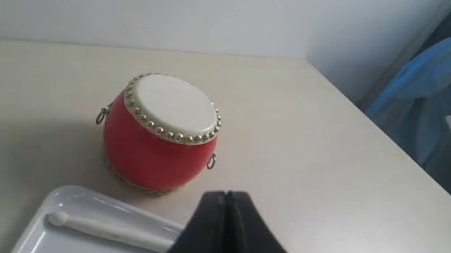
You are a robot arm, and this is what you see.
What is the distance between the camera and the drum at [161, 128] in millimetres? 431 mm
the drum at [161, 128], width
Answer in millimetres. 145 mm
